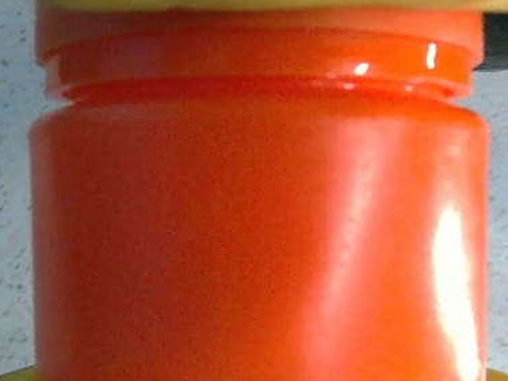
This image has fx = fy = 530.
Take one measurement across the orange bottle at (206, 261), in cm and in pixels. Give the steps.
Physical size ≈ 4.7 cm
Opposite edges: (35, 261), (485, 261)
Apparent size = 485 − 35 = 450 px
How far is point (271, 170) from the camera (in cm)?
4.7
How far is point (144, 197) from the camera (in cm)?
4.8
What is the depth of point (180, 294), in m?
0.05
